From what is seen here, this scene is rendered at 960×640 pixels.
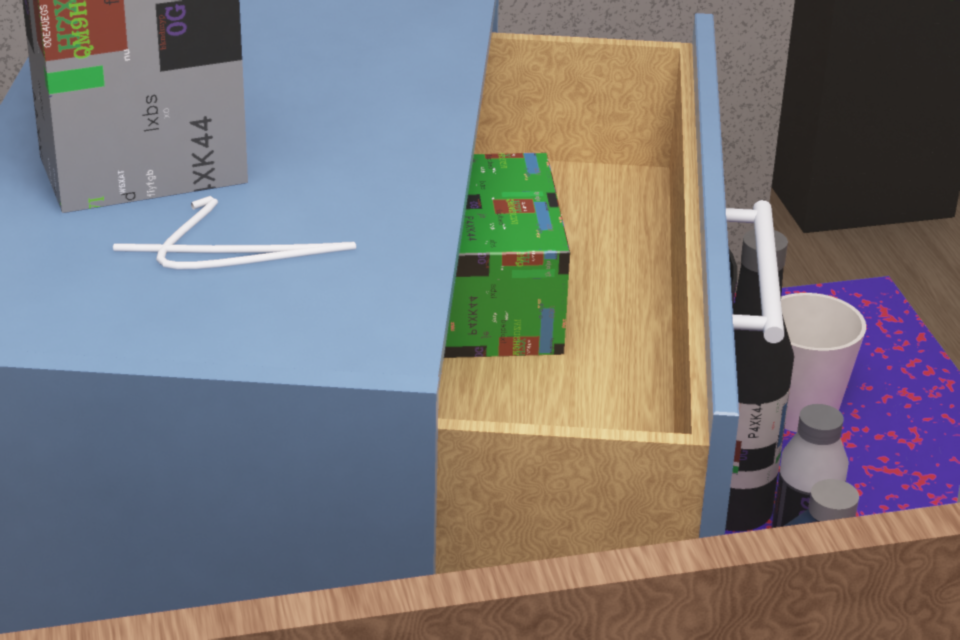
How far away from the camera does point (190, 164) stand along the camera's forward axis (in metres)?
1.03

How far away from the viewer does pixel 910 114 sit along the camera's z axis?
11.371 ft

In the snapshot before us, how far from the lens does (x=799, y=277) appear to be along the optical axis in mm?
3439

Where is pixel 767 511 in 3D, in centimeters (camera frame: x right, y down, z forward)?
(21.0, 14.0, 144.3)

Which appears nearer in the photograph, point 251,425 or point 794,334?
point 251,425

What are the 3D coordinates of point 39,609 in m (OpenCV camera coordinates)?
(-0.221, 0.146, 0.995)

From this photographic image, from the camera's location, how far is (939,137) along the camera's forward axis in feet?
11.51

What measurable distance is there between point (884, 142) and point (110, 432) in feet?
8.96

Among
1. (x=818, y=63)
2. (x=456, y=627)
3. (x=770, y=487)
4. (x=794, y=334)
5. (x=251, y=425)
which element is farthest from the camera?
(x=818, y=63)

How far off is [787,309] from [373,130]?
54.0 centimetres

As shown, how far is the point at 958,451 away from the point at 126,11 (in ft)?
2.67

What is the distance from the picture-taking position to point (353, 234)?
1015 mm

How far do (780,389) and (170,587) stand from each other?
1.784ft

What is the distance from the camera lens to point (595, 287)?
1.21 meters

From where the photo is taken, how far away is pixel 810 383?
4.937 feet

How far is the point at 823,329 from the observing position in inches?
61.16

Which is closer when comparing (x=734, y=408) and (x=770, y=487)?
(x=734, y=408)
